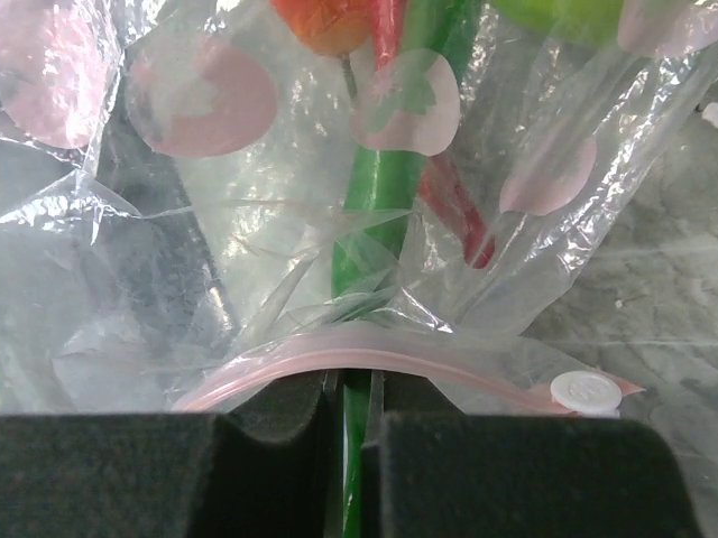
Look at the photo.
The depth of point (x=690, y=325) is 13.8 cm.
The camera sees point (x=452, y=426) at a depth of 3.3 cm.
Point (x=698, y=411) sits 14.0 cm from the camera.
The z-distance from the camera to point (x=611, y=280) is 15.2 cm.
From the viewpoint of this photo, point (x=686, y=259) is 13.7 cm away.
